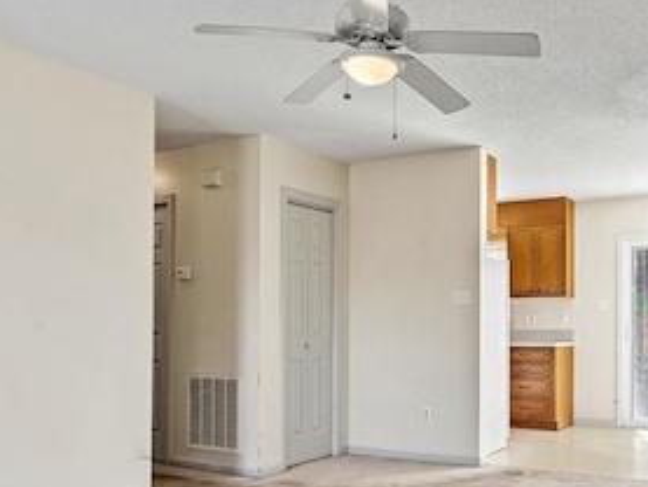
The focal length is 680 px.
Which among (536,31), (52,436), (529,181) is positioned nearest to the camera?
(536,31)

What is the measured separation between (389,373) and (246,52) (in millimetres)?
2896

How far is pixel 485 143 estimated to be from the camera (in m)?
5.14

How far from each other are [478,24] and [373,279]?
2.92 m

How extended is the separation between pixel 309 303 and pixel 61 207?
7.12 feet

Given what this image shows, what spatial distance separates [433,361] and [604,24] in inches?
118

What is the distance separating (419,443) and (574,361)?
270 cm

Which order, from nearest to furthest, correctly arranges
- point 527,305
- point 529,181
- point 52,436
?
point 52,436 → point 529,181 → point 527,305

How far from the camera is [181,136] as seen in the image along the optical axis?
5366mm

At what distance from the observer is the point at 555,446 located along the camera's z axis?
5795 mm

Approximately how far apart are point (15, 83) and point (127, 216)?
0.86 m

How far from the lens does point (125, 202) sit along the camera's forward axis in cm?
428

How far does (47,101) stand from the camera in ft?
13.0

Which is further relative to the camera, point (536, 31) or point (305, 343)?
point (305, 343)

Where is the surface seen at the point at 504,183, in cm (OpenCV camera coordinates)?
(174, -56, 638)

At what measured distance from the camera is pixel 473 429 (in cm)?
502

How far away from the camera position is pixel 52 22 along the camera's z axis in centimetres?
351

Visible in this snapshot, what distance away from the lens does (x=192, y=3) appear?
126 inches

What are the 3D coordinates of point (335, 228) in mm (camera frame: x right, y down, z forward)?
(141, -109, 5902)

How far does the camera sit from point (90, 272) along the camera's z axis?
405 centimetres

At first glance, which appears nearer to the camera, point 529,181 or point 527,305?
point 529,181

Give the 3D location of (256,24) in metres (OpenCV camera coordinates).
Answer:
(-0.27, -0.98, 3.38)

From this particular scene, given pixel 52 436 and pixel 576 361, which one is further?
pixel 576 361
